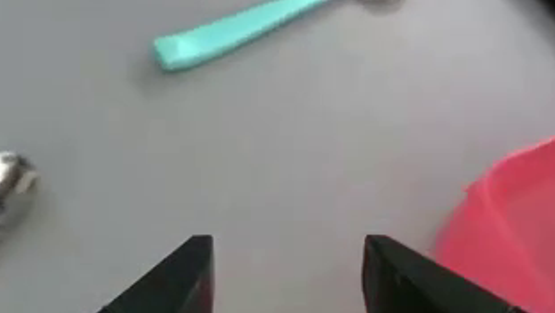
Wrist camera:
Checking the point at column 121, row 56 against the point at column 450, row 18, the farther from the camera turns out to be the point at column 450, row 18.
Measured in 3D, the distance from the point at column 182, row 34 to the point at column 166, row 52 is 1.5 centimeters.
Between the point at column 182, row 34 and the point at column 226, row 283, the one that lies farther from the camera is the point at column 182, row 34.
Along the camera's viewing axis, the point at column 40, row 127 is 28.0 centimeters out.
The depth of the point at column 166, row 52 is 30.2 centimeters.
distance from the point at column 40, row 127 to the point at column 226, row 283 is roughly 12.0 centimeters
